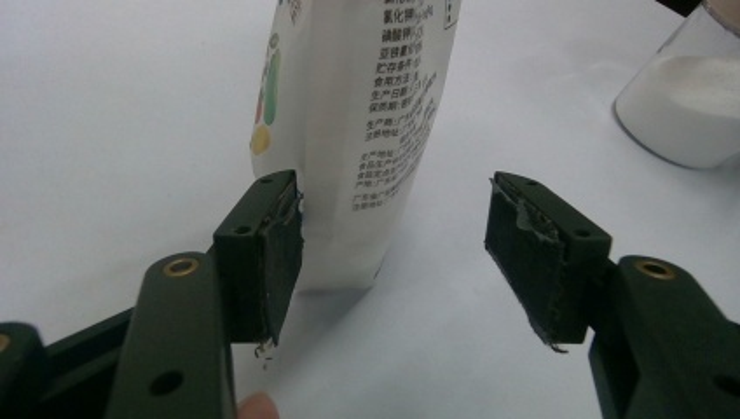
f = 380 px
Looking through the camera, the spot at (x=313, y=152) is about nine centimetres away.
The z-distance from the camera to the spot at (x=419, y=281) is fifteen centimetres.
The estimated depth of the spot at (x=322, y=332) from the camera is thirteen centimetres.
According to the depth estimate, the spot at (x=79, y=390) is six centimetres from the camera.
